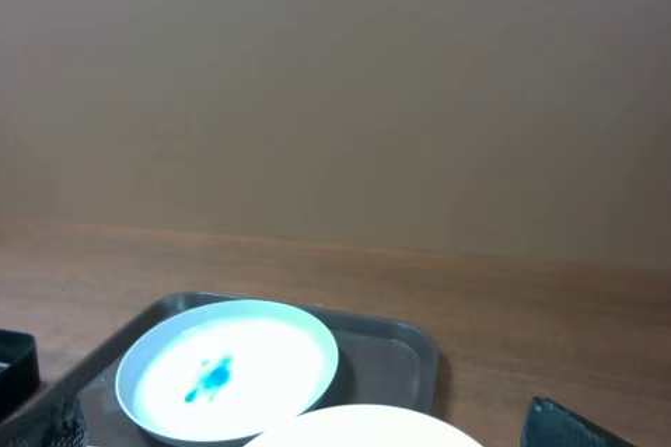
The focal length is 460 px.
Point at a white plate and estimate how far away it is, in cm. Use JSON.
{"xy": [229, 369], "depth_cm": 39.6}
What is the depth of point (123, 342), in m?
0.440
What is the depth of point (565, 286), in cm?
50.3
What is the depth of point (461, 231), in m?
0.588
